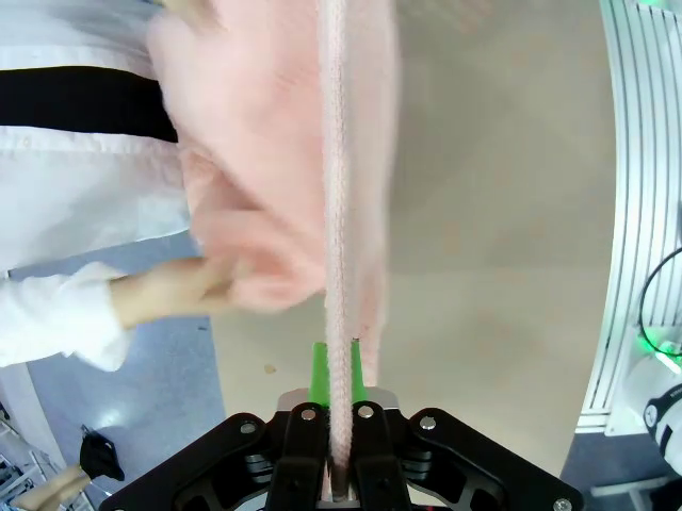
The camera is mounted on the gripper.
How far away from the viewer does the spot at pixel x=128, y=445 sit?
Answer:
2.171 m
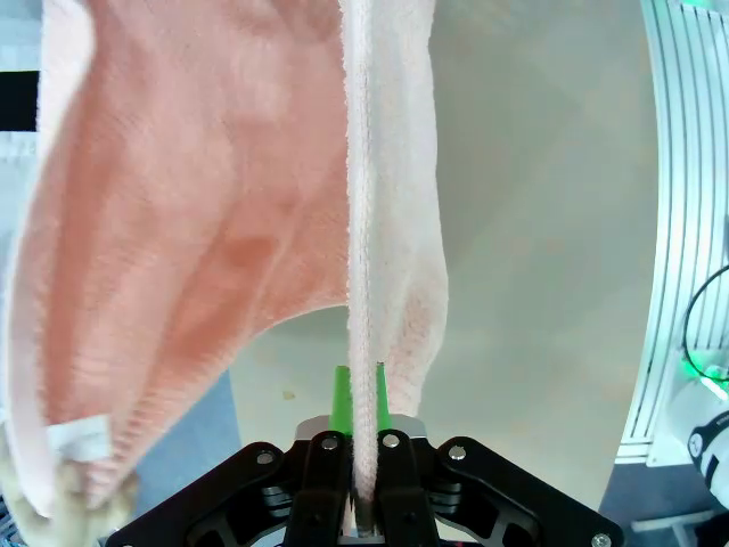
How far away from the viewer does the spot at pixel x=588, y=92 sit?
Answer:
0.401 m
